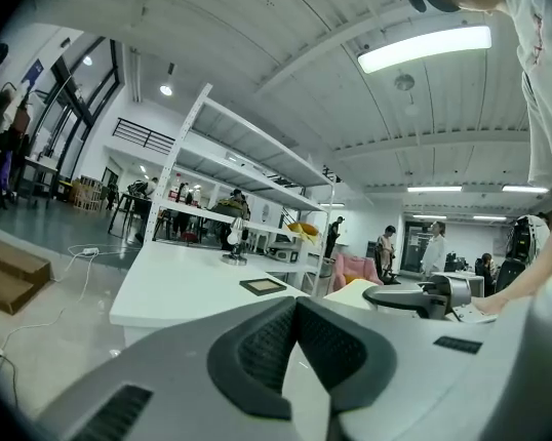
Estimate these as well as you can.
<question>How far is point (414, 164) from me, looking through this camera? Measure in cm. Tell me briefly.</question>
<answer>The estimated depth of point (414, 164) from the camera is 226.3 cm.</answer>
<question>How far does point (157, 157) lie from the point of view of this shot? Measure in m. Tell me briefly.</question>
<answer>In this image, the depth of point (157, 157) is roughly 5.055 m.</answer>
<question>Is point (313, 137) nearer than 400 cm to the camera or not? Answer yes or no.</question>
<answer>Yes.</answer>
